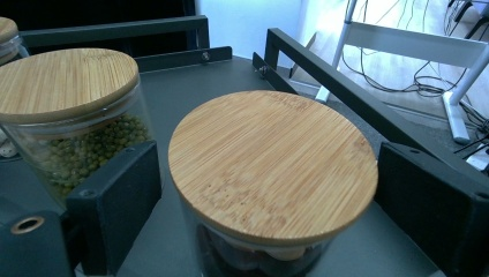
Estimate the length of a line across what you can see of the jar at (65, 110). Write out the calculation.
True size ~ 6.7 cm
Opposite edges: (17, 148), (133, 59)
Size in the image = sqrt((133 - 17)**2 + (148 - 59)**2) = 146 px
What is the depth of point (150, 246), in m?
0.145
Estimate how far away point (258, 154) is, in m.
0.076
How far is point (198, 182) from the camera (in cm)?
6.6
